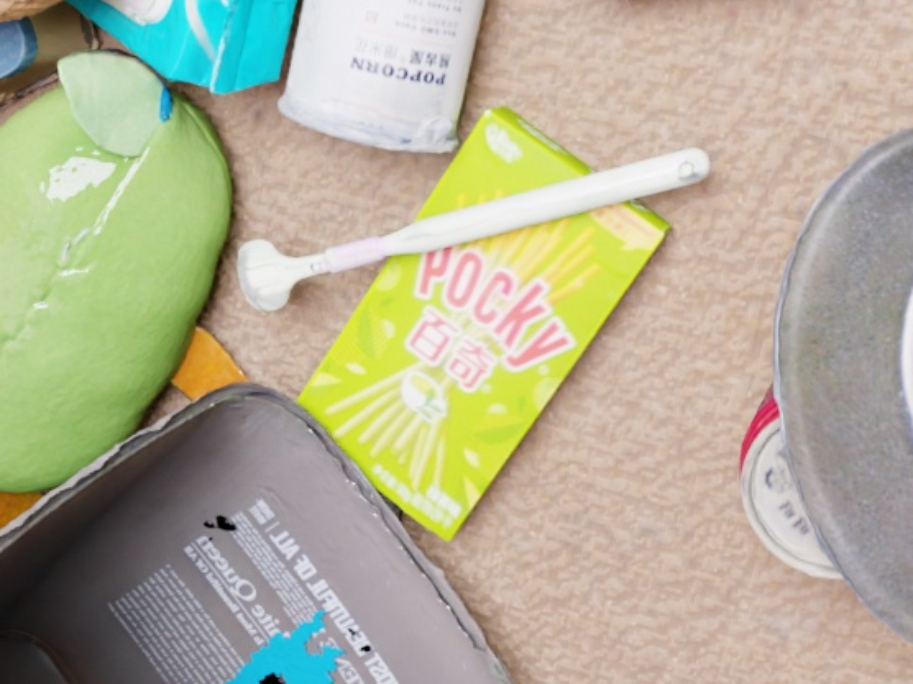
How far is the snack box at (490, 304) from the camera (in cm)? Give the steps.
Opposite edges: (583, 161), (363, 472)
Real size across the line of sight ~ 15.1 cm
Size in the image = sqrt((583 - 363)**2 + (472 - 161)**2) = 381 px
Focal length ~ 1510 px
Distance = focal length * real size / size in the image = 1510 * 15.1 / 381 = 59.8 cm
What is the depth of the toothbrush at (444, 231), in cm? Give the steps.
Opposite edges: (235, 275), (708, 174)
Real size across the line of sight ~ 18.3 cm
Size in the image = sqrt((708 - 235)**2 + (275 - 174)**2) = 484 px
Distance = focal length * real size / size in the image = 1510 * 18.3 / 484 = 57.1 cm
